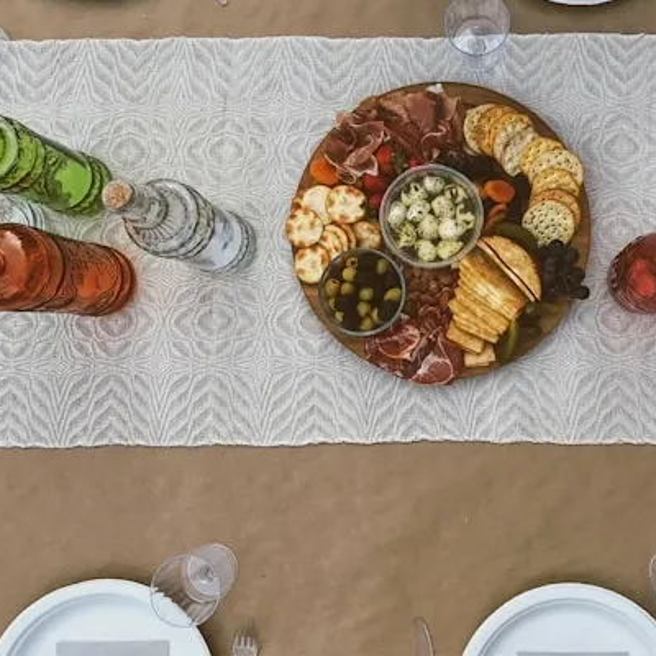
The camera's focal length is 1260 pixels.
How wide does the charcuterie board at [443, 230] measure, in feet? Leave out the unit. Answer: 1.2
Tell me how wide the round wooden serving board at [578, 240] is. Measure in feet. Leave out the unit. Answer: 1.2
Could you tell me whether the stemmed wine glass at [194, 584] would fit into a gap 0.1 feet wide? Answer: no
